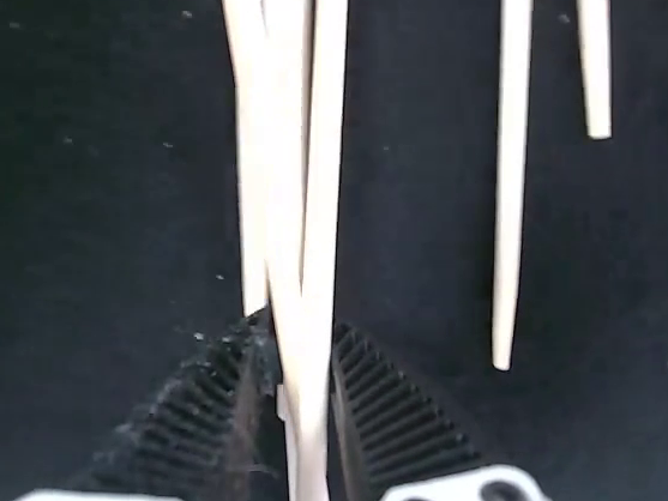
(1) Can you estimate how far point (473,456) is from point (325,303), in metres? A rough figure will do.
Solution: ~0.05m
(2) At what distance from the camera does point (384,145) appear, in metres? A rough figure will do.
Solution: ~0.13m
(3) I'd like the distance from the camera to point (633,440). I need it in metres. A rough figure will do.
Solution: ~0.17m
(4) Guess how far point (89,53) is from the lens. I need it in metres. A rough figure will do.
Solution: ~0.11m
